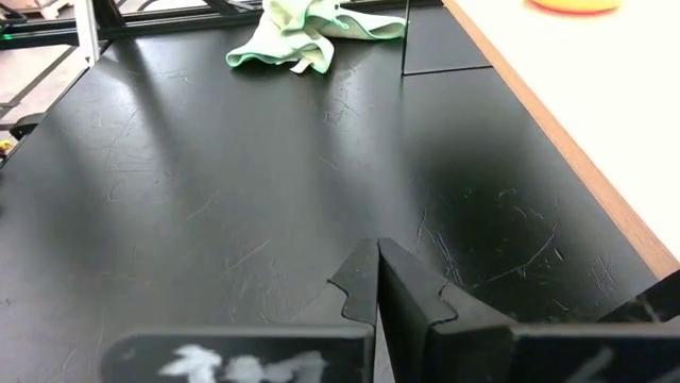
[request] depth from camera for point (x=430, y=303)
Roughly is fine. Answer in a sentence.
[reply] The depth of point (x=430, y=303) is 63 mm.
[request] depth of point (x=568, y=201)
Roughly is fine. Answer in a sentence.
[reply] Point (x=568, y=201) lies at roughly 305 mm from the camera.
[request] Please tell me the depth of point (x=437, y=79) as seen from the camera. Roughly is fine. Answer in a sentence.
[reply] The estimated depth of point (x=437, y=79) from the camera is 462 mm.
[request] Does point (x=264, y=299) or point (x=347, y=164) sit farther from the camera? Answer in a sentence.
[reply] As for point (x=264, y=299) and point (x=347, y=164), the farther away is point (x=347, y=164).
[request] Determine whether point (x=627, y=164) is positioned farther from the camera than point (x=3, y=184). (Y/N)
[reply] N.
